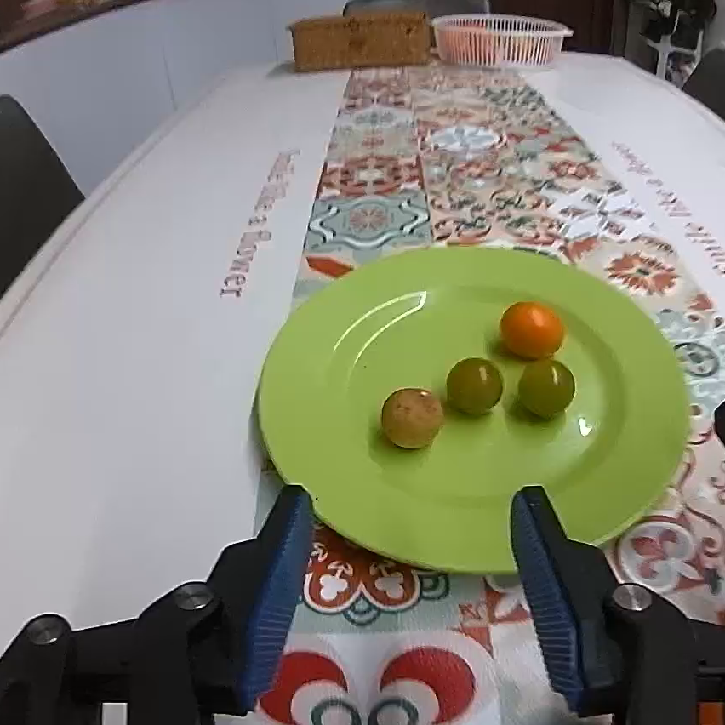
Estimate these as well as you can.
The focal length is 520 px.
**Question:** Should the robot plan a wider path for the olive-green tomato at [471, 384] than for the green plate at [391, 327]?
**Answer:** No

**Question:** With a close-up lens at one fixed working distance, which of the olive-green tomato at [471, 384] or the green plate at [391, 327] would take less scanning to image completely?
**Answer:** The olive-green tomato

